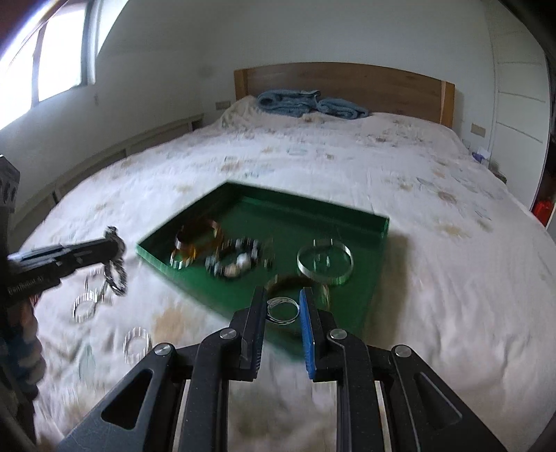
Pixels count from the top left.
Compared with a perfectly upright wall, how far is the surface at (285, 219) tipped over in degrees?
87 degrees.
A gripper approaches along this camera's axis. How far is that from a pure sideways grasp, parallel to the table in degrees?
35 degrees.
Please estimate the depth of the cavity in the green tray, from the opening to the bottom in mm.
26 mm.
